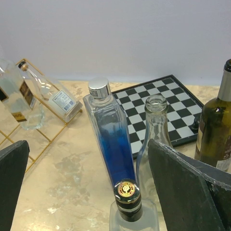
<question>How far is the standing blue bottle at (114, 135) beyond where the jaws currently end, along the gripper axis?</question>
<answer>That'd be 15.3cm.</answer>
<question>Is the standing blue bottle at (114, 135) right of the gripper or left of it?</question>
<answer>Right.</answer>
